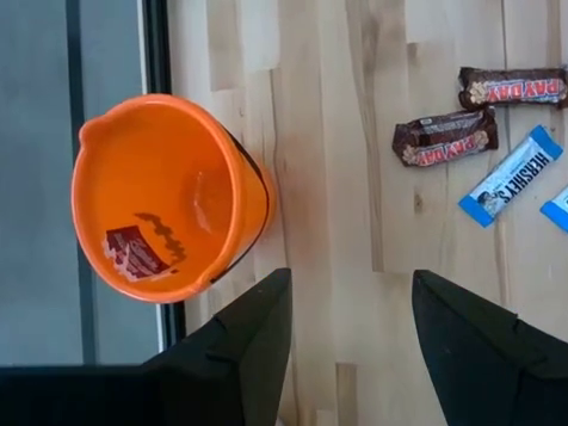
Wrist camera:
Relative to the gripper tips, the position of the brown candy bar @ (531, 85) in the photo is higher.
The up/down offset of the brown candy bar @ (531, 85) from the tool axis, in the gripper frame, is 5.1 centimetres up.
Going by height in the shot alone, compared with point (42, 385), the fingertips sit higher.
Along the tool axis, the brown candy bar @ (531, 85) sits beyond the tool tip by 24.8 centimetres.
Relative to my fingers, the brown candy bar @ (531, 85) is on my right.
